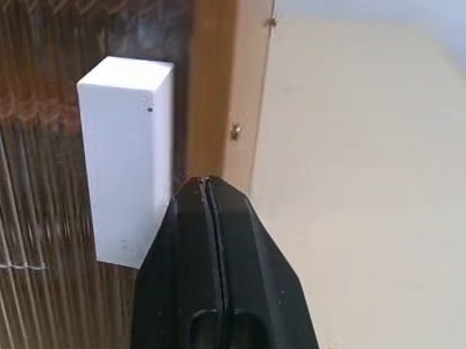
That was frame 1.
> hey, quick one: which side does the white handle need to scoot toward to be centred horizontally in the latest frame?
right
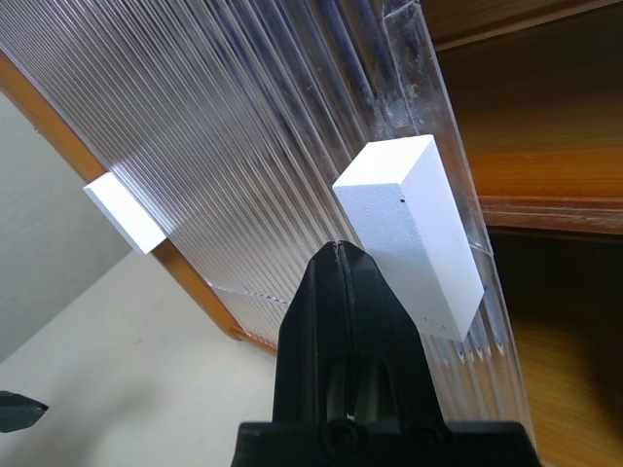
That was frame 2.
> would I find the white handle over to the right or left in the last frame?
right
